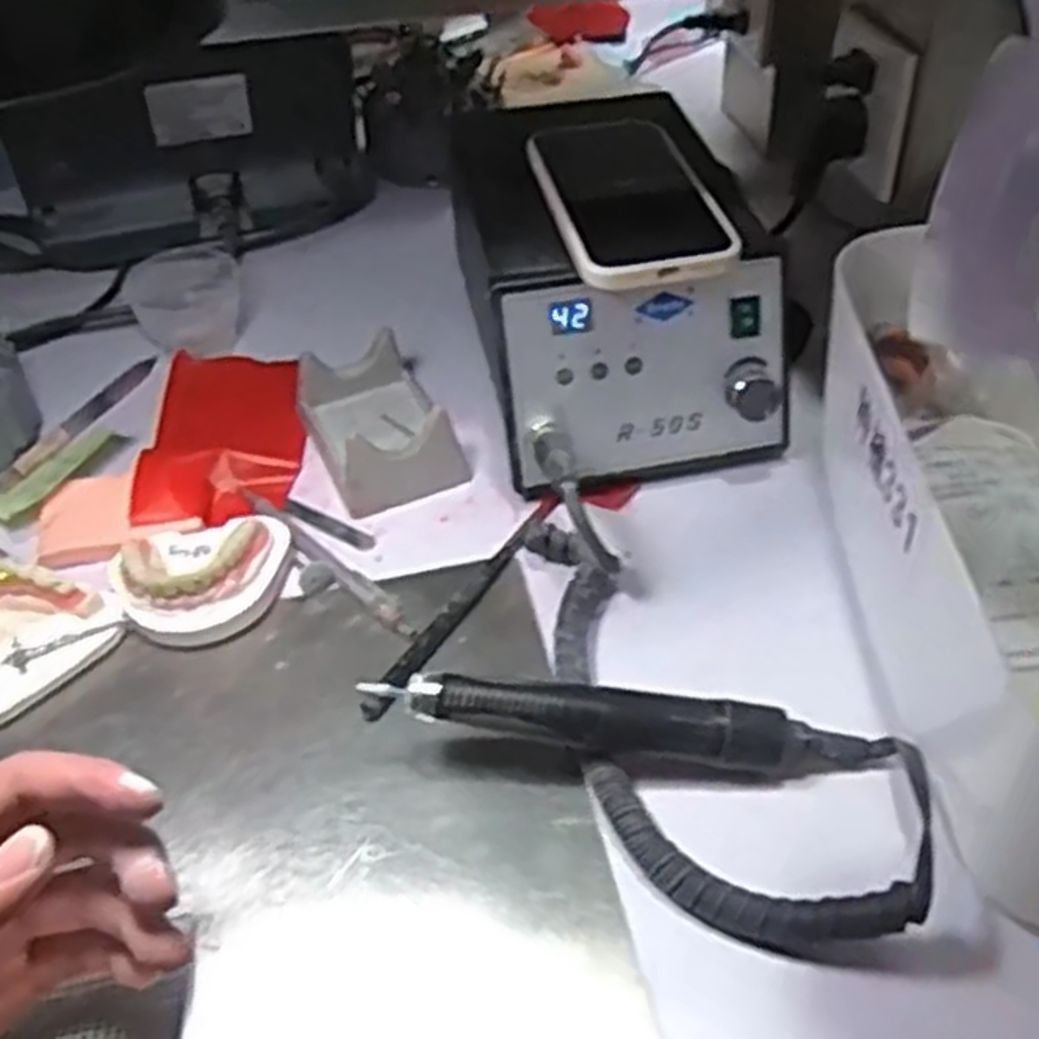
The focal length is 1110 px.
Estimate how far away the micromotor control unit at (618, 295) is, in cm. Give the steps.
Endpoints: (618, 96), (618, 483)
True span: about 20.7 cm
Apparent span = 483 - 96 = 387 px
Depth = focal length * true span / apparent span = 1110 * 20.7 / 387 = 59.4 cm
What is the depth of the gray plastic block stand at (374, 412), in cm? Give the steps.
Endpoints: (307, 352), (376, 513)
True span: about 9.2 cm
Apparent span = sqrt((376 - 307)^2 + (513 - 352)^2) = 175 px
Depth = focal length * true span / apparent span = 1110 * 9.2 / 175 = 58.4 cm
